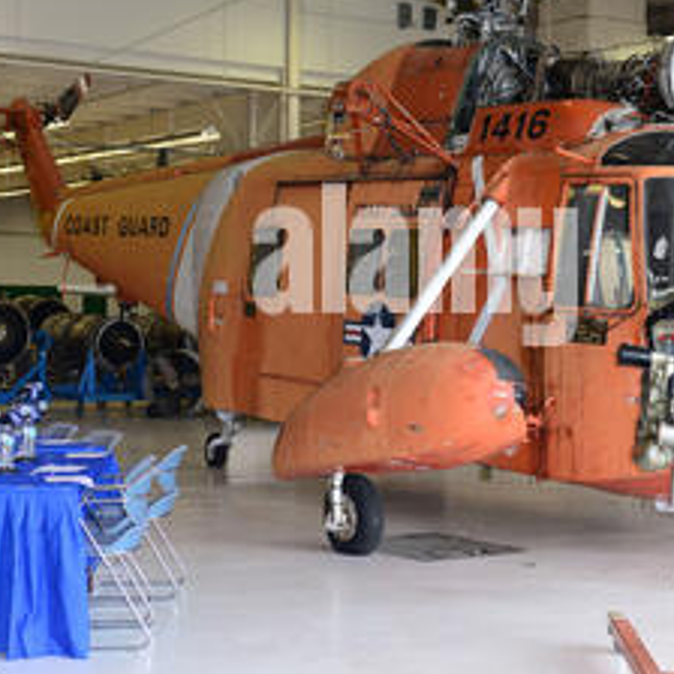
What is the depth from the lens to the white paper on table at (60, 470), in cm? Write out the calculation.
Opposite edges: (35, 469), (86, 469)
True size parallel to the image plane ≈ 23.1 cm
Size in the image = 86 − 35 = 51 px
Focal length ≈ 1450 px
Distance = focal length × true size ÷ size in the image = 1450 × 23.1 ÷ 51 = 656.8 cm
